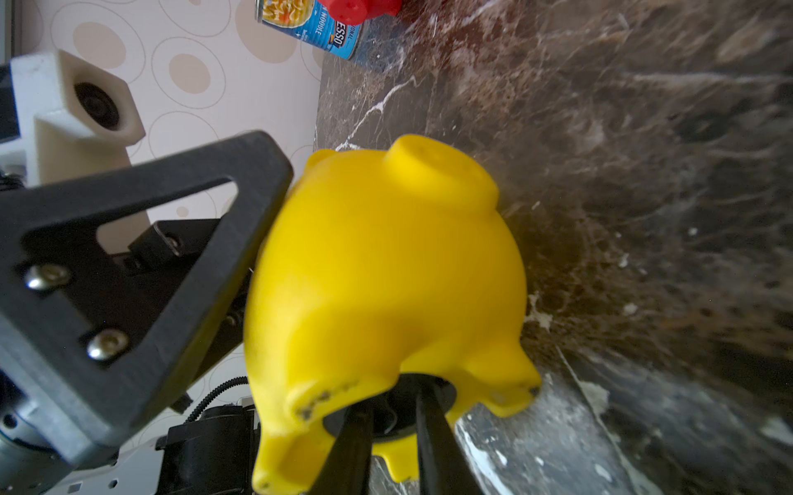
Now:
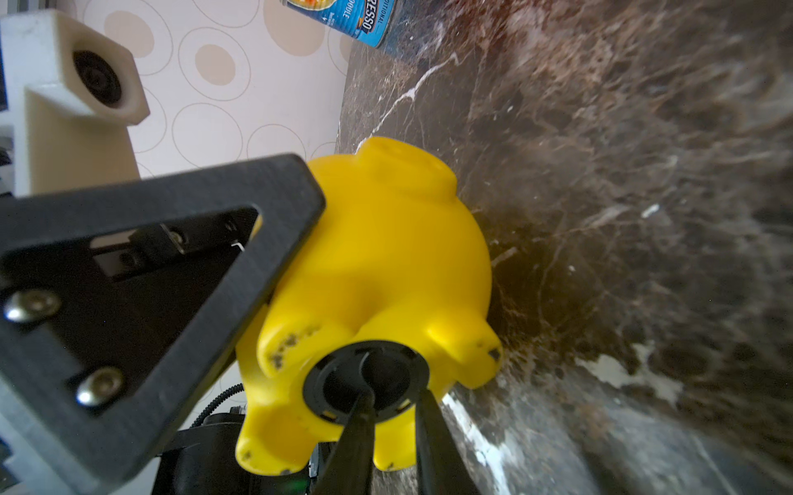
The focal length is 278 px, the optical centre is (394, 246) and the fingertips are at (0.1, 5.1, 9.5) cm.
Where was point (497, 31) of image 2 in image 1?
[444, 63]
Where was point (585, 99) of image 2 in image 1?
[500, 125]
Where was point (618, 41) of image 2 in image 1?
[518, 85]
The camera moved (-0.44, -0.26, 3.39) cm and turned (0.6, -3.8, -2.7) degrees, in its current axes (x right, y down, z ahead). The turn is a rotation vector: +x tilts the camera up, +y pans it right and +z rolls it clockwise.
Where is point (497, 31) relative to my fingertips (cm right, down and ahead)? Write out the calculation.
Match in image 1: (444, 63)
Lens distortion: small
Without the rotation = (444, 63) rotated by (-0.6, 3.8, 2.7) degrees = (472, 67)
Disparity in y = 67 − 31 = 36 px
Pixels from centre = 67 − 246 = -179 px
Depth = (focal length × move down − pixels from centre × move ahead) ÷ disparity = (278 × (-0.26) − (-179) × 3.39) ÷ 36 = (-72.28 − (-606.81)) ÷ 36 = 534.53 ÷ 36 = 14.8 cm
Right of the camera ≈ 5.6 cm
Down from the camera ≈ -10.7 cm
From the fingertips = (right, down, depth) − fingertips = (5.6, -10.7, 14.8) − (0.1, 5.1, 9.5) = (5.5, -15.8, 5.3) cm
Between the fingers? no
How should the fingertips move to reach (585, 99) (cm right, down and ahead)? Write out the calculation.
Match in image 1: (500, 125)
Lens distortion: small
Without the rotation = (500, 125) rotated by (-0.6, 3.8, 2.7) degrees = (527, 131)
Disparity in x = 527 − 585 = -58 px
Pixels from centre = 527 − 394 = 133 px
Depth = (focal length × move right − pixels from centre × move ahead) ÷ disparity = (278 × (-0.44) − 133 × 3.39) ÷ (-58) = (-122.32 − 450.87) ÷ (-58) = -573.19 ÷ (-58) = 9.9 cm
Right of the camera ≈ 6.8 cm
Down from the camera ≈ -4.9 cm
From the fingertips = (right, down, depth) − fingertips = (6.8, -4.9, 9.9) − (0.1, 5.1, 9.5) = (6.7, -10.0, 0.4) cm
Between the fingers? no
